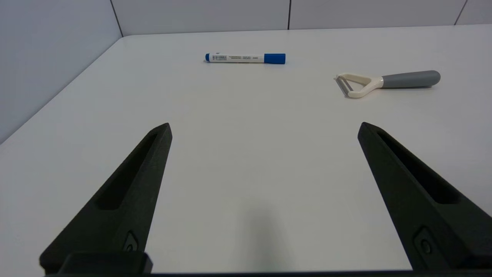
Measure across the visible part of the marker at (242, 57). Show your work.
Actual size ≈ 14.7 cm
Edges: (205, 57), (285, 58)
Apparent size = √((285 − 205)² + (58 − 57)²) = 80 px
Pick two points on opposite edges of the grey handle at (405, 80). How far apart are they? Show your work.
Actual size ≈ 8.1 cm
Edges: (383, 82), (440, 77)
Apparent size = √((440 − 383)² + (82 − 77)²) = 57 px
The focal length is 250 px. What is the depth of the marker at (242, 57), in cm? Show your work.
Distance = focal length × actual size / apparent size = 250 × 14.7 / 80 = 45.9 cm
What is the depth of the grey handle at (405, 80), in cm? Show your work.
Distance = focal length × actual size / apparent size = 250 × 8.1 / 57 = 35.5 cm
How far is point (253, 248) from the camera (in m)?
0.19
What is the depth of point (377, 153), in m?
0.11
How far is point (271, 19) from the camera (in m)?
0.59
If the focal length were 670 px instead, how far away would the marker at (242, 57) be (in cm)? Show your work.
Distance = focal length × actual size / apparent size = 670 × 14.7 / 80 = 123.1 cm
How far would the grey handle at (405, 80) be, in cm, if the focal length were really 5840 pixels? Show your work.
Distance = focal length × actual size / apparent size = 5840 × 8.1 / 57 = 829.9 cm
